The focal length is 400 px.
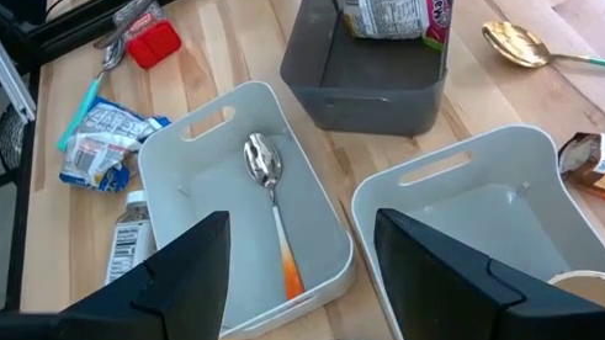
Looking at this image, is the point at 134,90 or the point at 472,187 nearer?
the point at 472,187

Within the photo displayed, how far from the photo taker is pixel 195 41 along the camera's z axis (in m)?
0.530

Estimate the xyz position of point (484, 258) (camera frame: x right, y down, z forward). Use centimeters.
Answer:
(3.4, 1.7, 7.8)

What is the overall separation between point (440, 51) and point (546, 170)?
0.579 feet

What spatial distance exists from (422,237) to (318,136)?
1.080 ft

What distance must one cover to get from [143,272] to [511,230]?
0.319m

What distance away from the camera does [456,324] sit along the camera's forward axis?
71mm

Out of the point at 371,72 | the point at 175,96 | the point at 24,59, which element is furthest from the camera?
the point at 24,59

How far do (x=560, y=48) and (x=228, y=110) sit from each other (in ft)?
1.052

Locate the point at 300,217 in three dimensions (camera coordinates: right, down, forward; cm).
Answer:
(-0.3, 4.4, 37.4)

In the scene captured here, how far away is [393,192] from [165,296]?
26.6 cm

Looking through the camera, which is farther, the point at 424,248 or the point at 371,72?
the point at 371,72

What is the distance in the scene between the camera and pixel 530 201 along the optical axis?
32.2 centimetres

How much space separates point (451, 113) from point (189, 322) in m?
0.364

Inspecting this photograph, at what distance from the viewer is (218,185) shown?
41.2 centimetres

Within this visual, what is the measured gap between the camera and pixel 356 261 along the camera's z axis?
0.346 meters

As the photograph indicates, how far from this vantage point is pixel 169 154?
38.0 centimetres

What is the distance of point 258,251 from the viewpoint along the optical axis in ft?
1.214

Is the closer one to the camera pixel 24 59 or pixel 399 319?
pixel 399 319

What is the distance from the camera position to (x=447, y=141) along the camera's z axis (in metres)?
0.374

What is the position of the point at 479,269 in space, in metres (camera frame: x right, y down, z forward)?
(0.031, 0.017, 0.073)

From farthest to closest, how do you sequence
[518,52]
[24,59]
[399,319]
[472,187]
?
[24,59] > [518,52] > [472,187] > [399,319]

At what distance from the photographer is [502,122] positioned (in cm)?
36.9
